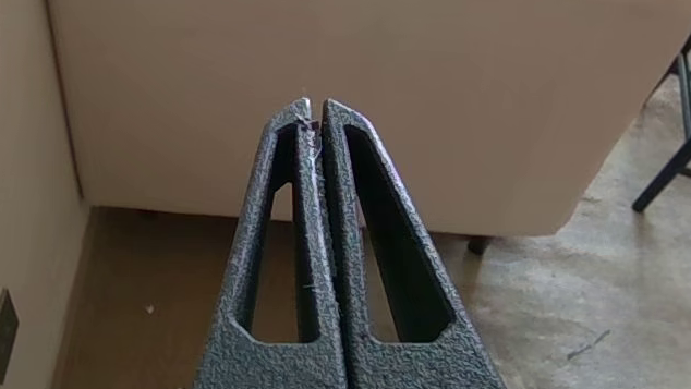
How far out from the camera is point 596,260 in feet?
4.83

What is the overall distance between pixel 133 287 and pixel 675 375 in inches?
38.18

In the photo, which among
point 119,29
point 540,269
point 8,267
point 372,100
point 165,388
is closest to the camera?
point 8,267

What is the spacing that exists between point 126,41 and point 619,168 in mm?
1163

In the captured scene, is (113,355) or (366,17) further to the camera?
(113,355)

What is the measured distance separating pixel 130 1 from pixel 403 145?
455mm

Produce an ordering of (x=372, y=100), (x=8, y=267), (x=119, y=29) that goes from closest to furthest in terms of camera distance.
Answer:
(x=8, y=267) → (x=119, y=29) → (x=372, y=100)

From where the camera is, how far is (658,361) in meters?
1.35

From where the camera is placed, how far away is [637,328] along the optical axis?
1.39 metres

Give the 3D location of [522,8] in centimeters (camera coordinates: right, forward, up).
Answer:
(21.5, 90.8, 23.1)

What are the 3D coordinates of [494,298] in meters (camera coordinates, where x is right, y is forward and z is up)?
(0.268, 1.377, -0.192)

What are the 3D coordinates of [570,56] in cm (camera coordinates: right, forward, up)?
(29.1, 97.5, 18.3)

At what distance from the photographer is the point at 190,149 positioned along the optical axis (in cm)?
107.4

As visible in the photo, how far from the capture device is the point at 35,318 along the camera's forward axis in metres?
0.93

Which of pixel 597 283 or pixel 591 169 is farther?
pixel 597 283

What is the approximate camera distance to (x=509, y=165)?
1.14 meters

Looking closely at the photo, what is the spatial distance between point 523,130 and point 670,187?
0.71 metres

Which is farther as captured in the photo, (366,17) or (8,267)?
(366,17)

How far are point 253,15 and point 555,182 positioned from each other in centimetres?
57.5

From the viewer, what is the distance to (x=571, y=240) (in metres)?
1.50

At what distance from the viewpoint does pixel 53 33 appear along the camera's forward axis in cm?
89.7

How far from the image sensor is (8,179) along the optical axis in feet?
2.48

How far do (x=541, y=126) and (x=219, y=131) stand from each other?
1.546 feet
